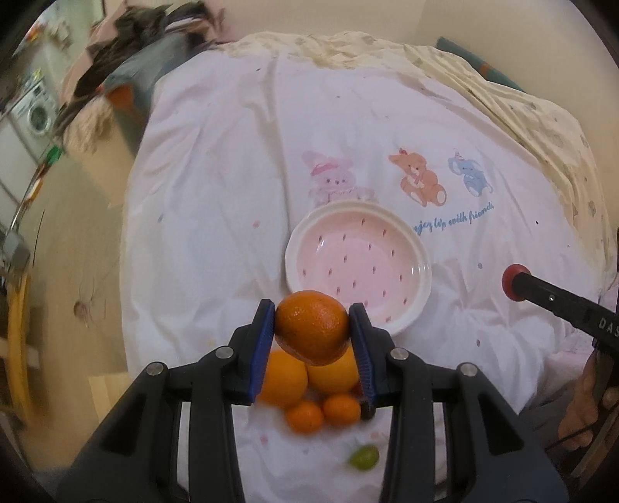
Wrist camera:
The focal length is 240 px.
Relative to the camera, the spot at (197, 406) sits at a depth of 51 millimetres.
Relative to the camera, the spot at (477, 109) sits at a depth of 624 millimetres.
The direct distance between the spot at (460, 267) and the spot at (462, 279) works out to 20 millimetres.
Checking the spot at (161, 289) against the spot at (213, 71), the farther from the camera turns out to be the spot at (213, 71).
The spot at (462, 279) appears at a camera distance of 322 millimetres.
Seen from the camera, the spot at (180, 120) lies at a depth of 369 millimetres.
